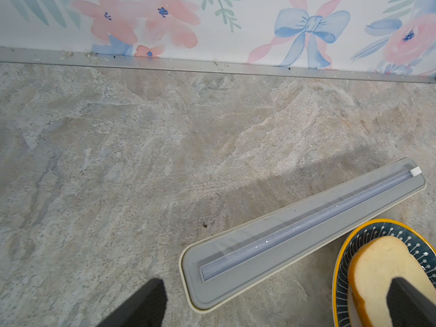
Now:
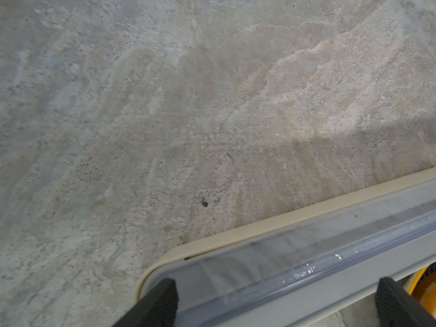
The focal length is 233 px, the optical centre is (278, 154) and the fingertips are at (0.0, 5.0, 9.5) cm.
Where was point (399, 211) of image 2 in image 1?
[319, 205]
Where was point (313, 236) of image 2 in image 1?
[273, 223]
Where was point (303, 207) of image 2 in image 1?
[267, 214]
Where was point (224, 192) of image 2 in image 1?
[216, 217]
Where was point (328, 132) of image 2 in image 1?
[278, 171]
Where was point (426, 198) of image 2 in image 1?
[334, 197]
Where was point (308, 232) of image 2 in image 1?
[270, 221]
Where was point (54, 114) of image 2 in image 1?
[107, 183]
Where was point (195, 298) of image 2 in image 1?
[212, 257]
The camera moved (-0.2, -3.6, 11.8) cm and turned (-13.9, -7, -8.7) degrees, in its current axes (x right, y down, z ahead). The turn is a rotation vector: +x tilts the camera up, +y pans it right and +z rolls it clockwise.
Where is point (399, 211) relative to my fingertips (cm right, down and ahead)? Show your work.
In image 1: (319, 205)
Lens distortion: small
With the camera's turn undone = (319, 205) rotated by (13.9, 7, 8.7) degrees = (344, 156)
Disparity in x = 344 - 399 = -55 px
Pixels from centre = 344 - 278 = 66 px
Depth = (focal length * move right - pixels from centre * move ahead) / disparity = (233 * (-0.2) - 66 * 11.8) / (-55) = (-46.6 - 778.8) / (-55) = -825.4 / (-55) = 15.0 cm
Right of the camera ≈ 7.8 cm
Down from the camera ≈ 3.4 cm
From the fingertips = (right, down, depth) - fingertips = (7.8, 3.4, 15.0) - (0.0, 5.0, 9.5) = (7.8, -1.6, 5.5) cm
Between the fingers? no
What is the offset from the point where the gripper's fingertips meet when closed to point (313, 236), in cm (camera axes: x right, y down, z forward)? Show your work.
In image 1: (273, 223)
Lens distortion: small
With the camera's turn undone = (273, 223) rotated by (13.9, 7, 8.7) degrees = (295, 165)
Disparity in y = 165 - 236 = -71 px
Pixels from centre = 165 - 154 = 11 px
Depth = (focal length * move down - pixels from centre * move ahead) / disparity = (233 * (-3.6) - 11 * 11.8) / (-71) = (-838.8 - 129.8) / (-71) = -968.6 / (-71) = 13.6 cm
Right of the camera ≈ 2.1 cm
Down from the camera ≈ 4.5 cm
From the fingertips = (right, down, depth) - fingertips = (2.1, 4.5, 13.6) - (0.0, 5.0, 9.5) = (2.1, -0.5, 4.1) cm
Between the fingers? no
